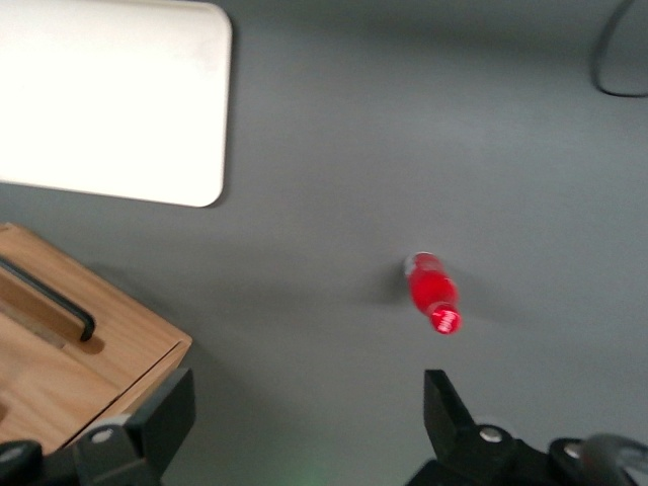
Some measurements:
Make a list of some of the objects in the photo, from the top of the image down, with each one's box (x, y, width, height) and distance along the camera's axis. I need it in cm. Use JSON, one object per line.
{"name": "white tray", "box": [0, 0, 232, 207], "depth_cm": 55.0}
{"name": "wooden box", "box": [0, 224, 191, 230], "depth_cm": 46.7}
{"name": "red bottle", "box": [405, 252, 57, 82], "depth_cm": 43.0}

